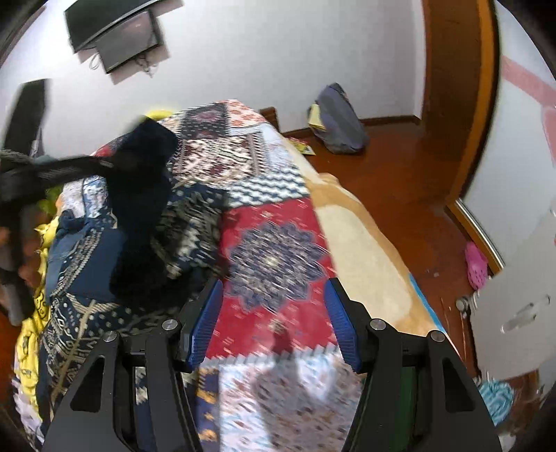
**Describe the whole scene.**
This is a bedroom with a bed covered in a patterned, patchwork-style spread, with dark clothes or fabric piled on it. Beyond the bed are a reddish-brown wooden floor, pale walls and a wooden door frame, with a few items lying on the floor. A blurry dark gripper-like device comes in from the left, and two dark gripper fingers show at the bottom.

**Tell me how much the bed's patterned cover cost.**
Can't tell from a photo.

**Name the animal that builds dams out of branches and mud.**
The beaver.

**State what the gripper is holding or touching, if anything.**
The gripper's dark fingers are open at the bottom of the view and don't appear to be holding anything.

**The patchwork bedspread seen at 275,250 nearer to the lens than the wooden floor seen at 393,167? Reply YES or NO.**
YES.

